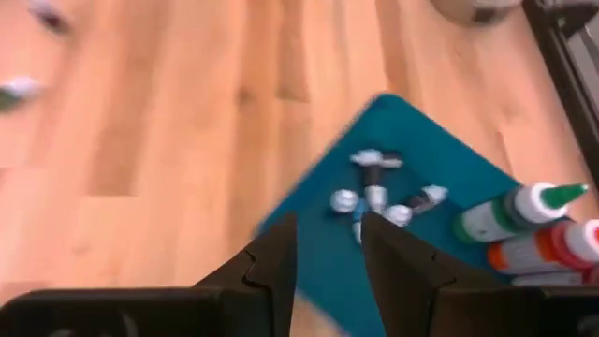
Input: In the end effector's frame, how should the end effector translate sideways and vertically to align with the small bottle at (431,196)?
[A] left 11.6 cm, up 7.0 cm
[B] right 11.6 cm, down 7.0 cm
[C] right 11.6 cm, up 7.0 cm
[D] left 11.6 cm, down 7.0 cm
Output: B
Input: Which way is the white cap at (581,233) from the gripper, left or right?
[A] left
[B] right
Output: B
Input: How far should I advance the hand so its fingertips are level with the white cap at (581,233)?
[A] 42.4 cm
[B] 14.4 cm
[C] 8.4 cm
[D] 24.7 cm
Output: C
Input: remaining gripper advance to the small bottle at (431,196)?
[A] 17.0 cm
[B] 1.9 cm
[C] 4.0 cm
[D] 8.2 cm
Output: A
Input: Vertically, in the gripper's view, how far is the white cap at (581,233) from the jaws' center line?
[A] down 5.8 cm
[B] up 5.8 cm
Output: A
